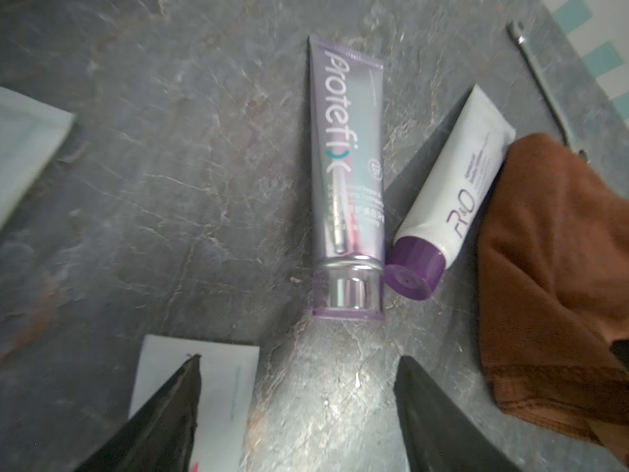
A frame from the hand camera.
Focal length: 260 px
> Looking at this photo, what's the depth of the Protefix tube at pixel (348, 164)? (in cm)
The range from the camera to the Protefix tube at pixel (348, 164) is 13.2 centimeters.
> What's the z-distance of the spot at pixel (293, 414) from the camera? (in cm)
In this image, the depth of the spot at pixel (293, 414) is roughly 12.4 centimeters.
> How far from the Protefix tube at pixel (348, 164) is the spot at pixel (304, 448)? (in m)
Measured in 3D, the distance from the spot at pixel (304, 448) to the Protefix tube at pixel (348, 164) is 0.128 meters.
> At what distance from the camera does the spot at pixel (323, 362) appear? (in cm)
The spot at pixel (323, 362) has a depth from the camera of 13.4 centimeters.
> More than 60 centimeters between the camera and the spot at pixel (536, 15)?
no
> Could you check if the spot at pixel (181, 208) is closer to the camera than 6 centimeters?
no
